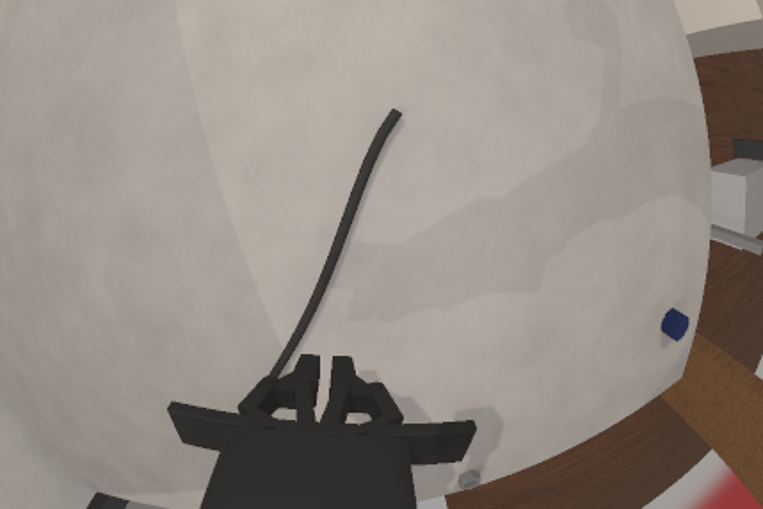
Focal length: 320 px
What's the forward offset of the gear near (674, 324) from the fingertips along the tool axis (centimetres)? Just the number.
1.5
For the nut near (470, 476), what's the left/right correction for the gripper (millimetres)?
right by 120
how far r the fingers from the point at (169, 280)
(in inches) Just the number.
4.5
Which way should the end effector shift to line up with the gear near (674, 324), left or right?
right
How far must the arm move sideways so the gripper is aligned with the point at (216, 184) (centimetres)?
left by 6.3
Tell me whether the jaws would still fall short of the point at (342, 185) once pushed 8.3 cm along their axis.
no
